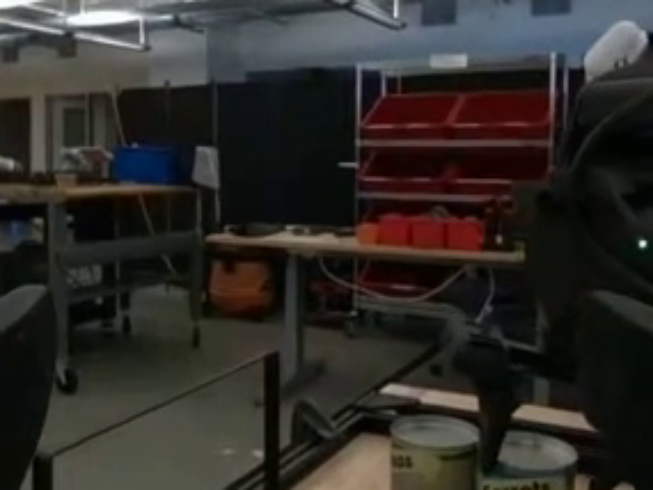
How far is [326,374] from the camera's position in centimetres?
336.0

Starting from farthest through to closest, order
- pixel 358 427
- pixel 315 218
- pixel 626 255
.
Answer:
pixel 315 218
pixel 358 427
pixel 626 255

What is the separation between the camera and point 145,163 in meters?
3.835

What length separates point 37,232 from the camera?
358.2 cm

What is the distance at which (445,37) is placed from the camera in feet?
16.928

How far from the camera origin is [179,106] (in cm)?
453.8

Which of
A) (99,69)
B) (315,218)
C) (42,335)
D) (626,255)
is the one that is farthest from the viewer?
(99,69)

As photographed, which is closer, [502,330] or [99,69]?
[502,330]

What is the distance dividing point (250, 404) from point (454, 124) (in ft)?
5.472

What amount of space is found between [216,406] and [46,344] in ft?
10.409

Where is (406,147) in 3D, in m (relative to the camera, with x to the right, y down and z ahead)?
(0.394, -0.493, 3.753)

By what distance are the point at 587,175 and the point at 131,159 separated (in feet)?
11.908

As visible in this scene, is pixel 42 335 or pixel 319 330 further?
pixel 319 330

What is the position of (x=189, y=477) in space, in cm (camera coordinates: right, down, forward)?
(-47.0, 78.5, 252.6)

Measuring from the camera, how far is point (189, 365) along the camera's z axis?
11.993ft

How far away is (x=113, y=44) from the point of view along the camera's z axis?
507.7cm

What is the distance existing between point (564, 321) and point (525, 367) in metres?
0.057

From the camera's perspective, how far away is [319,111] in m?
3.756

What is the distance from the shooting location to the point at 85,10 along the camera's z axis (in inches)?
199.03

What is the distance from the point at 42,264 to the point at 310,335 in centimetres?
139.1

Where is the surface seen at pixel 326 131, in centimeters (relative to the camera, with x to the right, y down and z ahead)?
(-0.7, -57.9, 375.8)

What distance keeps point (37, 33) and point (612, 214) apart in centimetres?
533.8
